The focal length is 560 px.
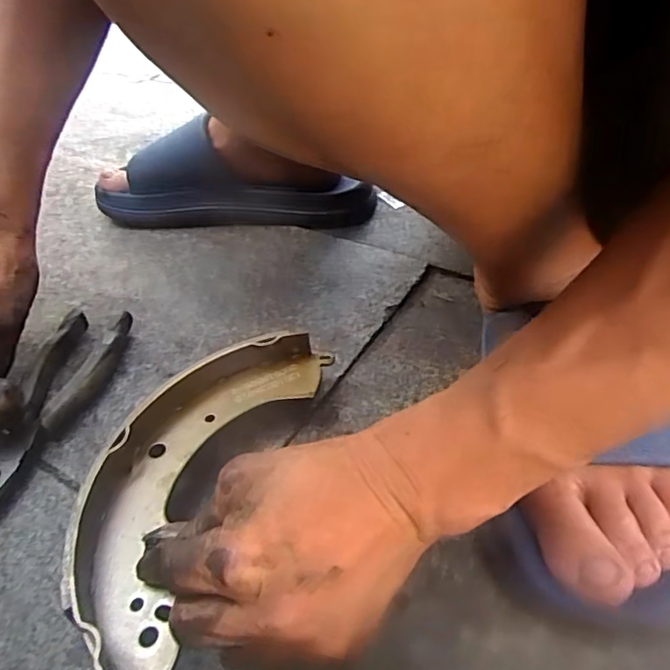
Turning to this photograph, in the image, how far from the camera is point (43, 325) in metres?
0.46

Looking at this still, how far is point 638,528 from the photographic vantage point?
25.1 centimetres

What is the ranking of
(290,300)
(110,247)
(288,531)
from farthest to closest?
(110,247) > (290,300) > (288,531)

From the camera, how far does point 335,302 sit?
0.45 meters

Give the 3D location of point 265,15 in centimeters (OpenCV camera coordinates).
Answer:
(-1.5, -7.1, 12.3)

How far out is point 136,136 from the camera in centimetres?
77.2

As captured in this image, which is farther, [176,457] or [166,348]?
[166,348]

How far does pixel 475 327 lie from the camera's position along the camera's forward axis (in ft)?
1.36

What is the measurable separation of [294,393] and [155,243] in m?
0.27

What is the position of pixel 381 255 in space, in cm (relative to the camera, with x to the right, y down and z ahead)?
(4.1, -7.1, 49.3)

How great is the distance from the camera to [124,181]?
556 millimetres

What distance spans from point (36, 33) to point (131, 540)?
0.32m

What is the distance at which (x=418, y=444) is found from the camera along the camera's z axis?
9.16 inches

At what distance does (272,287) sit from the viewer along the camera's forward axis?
18.54 inches

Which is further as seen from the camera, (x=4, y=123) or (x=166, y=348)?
(x=166, y=348)

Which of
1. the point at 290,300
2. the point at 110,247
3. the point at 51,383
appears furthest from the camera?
the point at 110,247

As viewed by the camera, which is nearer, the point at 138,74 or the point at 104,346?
the point at 104,346

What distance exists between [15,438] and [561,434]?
33.0cm

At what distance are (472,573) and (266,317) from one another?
0.24 m

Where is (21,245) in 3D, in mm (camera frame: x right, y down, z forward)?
(-215, -62, 384)

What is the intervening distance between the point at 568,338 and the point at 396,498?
0.310ft

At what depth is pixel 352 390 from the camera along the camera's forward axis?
0.38 meters

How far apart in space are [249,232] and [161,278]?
0.313 ft
